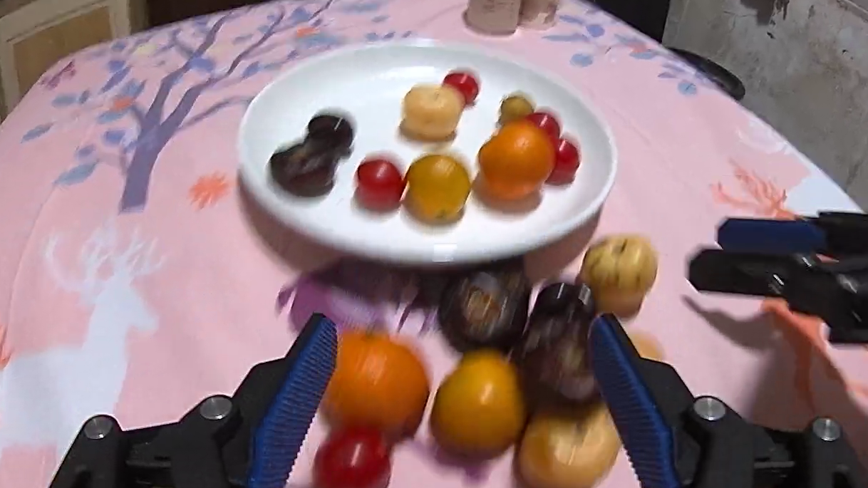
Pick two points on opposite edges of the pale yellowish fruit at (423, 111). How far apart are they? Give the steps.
Actual span ≈ 4.2 cm
Opposite edges: (401, 110), (461, 115)
Span in the image = √((461 − 401)² + (115 − 110)²) = 60 px
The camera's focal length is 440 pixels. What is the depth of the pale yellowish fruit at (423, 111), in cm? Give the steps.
Depth = focal length × actual span ÷ span in the image = 440 × 4.2 ÷ 60 = 30.8 cm
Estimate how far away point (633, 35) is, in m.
0.559
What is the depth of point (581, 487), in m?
0.141
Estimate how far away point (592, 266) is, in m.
0.219
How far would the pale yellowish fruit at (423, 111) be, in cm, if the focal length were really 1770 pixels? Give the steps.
Depth = focal length × actual span ÷ span in the image = 1770 × 4.2 ÷ 60 = 123.9 cm
